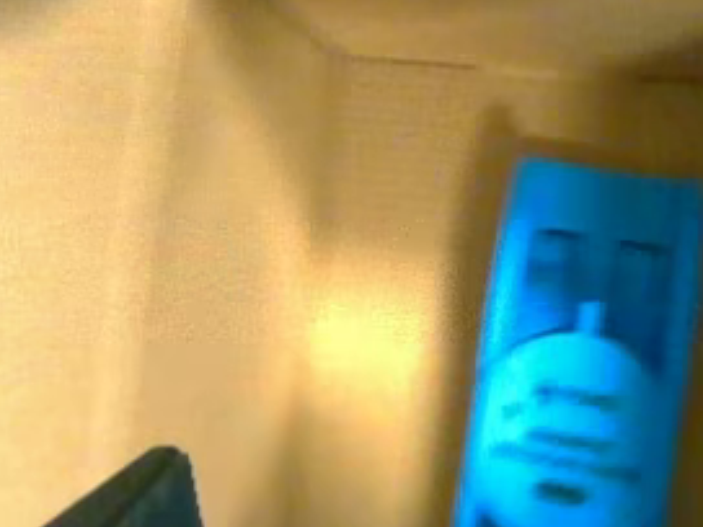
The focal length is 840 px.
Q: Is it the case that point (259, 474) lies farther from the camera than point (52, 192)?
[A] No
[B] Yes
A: [B] Yes
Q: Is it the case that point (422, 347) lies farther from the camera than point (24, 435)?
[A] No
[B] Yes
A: [B] Yes
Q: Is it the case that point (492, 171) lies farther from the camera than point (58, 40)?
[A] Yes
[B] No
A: [A] Yes
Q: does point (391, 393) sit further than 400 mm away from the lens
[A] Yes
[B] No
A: [B] No
